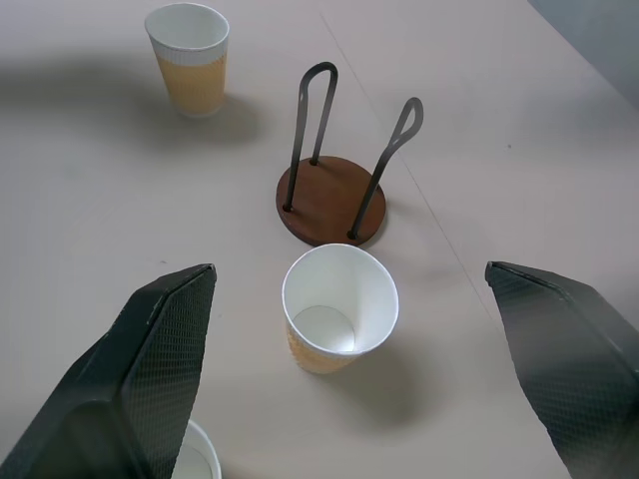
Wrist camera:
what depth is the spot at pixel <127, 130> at About 387 millimeters
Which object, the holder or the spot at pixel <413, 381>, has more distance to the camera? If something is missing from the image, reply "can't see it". The holder
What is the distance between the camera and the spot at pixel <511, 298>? About 90 millimeters
